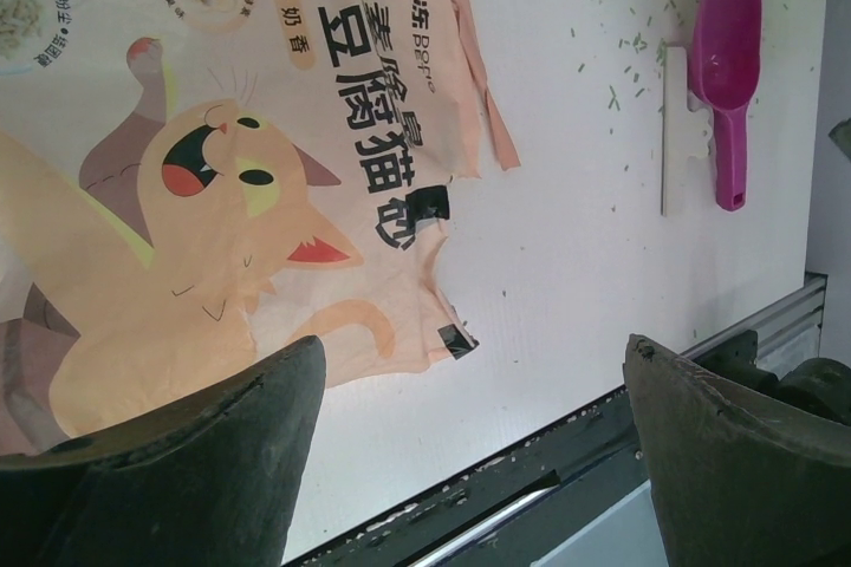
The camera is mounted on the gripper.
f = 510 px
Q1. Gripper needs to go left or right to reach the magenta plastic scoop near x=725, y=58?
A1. Right

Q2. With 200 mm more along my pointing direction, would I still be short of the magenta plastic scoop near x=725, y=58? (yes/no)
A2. Yes

